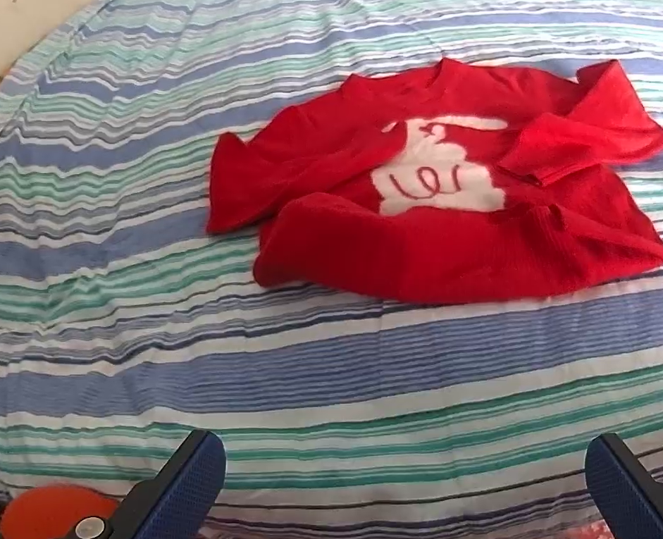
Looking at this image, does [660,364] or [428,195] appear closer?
[660,364]

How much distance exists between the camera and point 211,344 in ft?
1.12

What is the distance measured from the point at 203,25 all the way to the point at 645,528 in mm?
1168

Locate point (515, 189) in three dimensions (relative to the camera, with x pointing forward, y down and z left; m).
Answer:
(0.364, -0.076, -0.165)

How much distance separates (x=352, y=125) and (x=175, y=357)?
32.4 cm

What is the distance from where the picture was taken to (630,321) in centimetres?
25.8

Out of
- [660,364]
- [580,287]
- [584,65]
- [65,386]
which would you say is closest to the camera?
[660,364]

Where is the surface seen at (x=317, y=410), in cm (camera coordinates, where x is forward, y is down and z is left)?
(28.3, 9.5, 1.1)

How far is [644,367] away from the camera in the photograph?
0.763 ft

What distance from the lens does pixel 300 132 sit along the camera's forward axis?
507mm

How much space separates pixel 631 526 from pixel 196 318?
354 millimetres

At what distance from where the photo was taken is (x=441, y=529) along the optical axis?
0.22 meters

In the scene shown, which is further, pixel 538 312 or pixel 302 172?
pixel 302 172

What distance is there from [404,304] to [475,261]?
0.219 ft

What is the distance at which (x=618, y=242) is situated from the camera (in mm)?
282

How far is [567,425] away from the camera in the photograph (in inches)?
8.98

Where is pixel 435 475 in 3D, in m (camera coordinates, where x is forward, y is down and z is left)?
(0.235, 0.125, -0.060)

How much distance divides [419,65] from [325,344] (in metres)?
0.44

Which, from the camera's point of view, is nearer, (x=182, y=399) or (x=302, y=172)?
(x=182, y=399)

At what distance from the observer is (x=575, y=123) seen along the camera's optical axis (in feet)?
1.26

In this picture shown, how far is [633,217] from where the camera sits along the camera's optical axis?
31.1 centimetres

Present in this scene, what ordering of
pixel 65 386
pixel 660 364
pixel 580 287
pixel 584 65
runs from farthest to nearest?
pixel 584 65 → pixel 65 386 → pixel 580 287 → pixel 660 364

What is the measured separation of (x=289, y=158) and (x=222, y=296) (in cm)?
19.0
